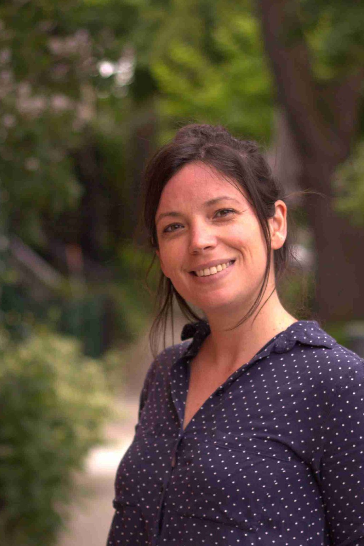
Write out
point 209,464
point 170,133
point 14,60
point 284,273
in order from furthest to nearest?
point 170,133, point 14,60, point 284,273, point 209,464

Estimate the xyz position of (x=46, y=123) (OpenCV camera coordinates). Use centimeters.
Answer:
(-65, -71, 574)

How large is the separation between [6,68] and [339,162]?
9.90 m

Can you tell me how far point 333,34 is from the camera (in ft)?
38.2

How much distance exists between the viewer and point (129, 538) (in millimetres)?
2071

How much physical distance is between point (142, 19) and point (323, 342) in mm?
11572

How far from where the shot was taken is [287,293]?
96.6 inches

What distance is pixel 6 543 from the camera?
6.25m

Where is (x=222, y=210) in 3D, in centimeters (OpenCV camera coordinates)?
(7, -11, 204)

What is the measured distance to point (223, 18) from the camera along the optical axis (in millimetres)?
23746

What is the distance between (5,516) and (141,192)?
4297mm

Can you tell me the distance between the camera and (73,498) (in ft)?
26.5

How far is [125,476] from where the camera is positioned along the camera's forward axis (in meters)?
2.07

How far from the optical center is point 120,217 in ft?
70.5

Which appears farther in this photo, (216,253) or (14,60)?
(14,60)

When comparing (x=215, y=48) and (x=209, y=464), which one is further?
(x=215, y=48)

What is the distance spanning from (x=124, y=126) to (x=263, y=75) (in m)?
3.00

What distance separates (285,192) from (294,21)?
11.0 m

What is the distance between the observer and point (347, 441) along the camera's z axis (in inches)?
73.2

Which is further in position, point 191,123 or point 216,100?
point 216,100

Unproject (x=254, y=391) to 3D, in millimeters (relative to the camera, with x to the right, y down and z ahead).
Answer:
(119, 193, 1947)

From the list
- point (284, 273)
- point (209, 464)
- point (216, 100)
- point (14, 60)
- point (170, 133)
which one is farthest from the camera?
point (216, 100)

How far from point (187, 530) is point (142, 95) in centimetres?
2630
